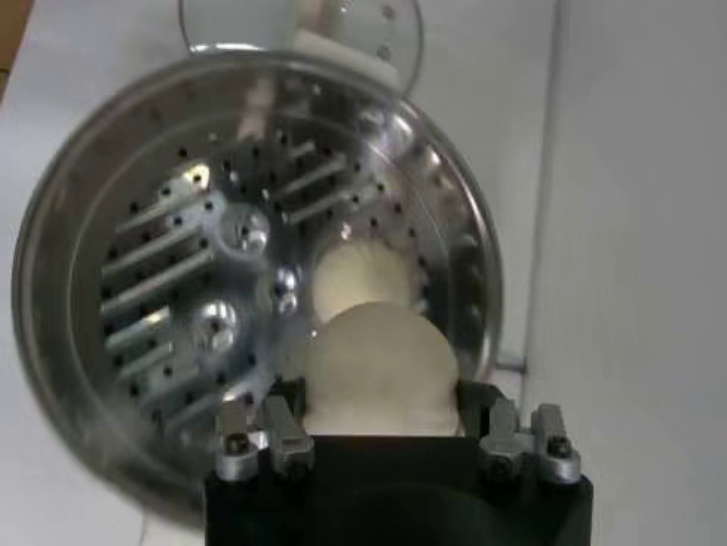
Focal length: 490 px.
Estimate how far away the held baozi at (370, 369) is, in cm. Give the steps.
Physical size ≈ 7.1 cm
Endpoints: (306, 369), (456, 369)
Apparent size = 456 − 306 = 150 px
Distance from the camera = focal length × physical size ÷ apparent size = 490 × 7.1 ÷ 150 = 23.2 cm
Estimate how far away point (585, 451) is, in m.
0.46
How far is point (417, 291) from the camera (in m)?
0.38
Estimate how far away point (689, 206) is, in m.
0.40
